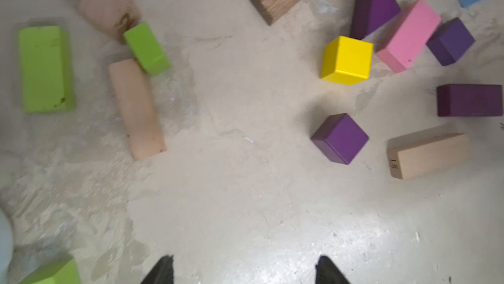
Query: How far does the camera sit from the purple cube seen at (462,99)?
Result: 23.6 centimetres
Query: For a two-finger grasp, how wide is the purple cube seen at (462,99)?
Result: 2.9 centimetres
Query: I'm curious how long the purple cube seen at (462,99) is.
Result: 6.3 centimetres
